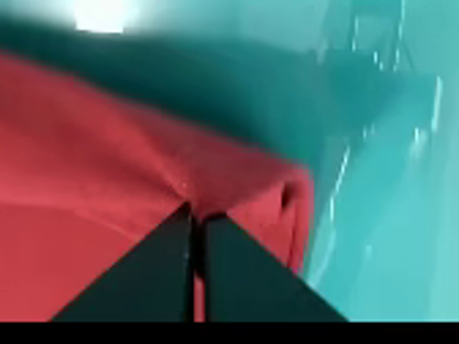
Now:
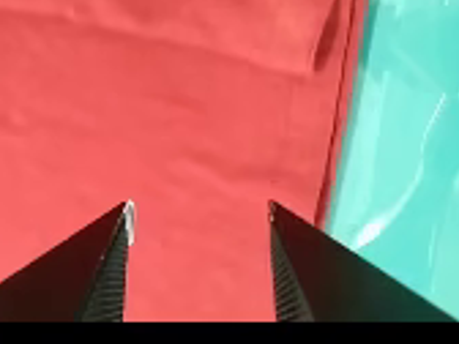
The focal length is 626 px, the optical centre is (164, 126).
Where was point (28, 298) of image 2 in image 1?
on the gripper
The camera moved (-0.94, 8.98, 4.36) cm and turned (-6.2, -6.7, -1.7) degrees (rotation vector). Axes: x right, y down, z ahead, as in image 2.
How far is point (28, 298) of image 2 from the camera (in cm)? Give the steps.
Same point in image 1: it moves with the camera, so can't triangulate
Depth ≈ 11.1 cm
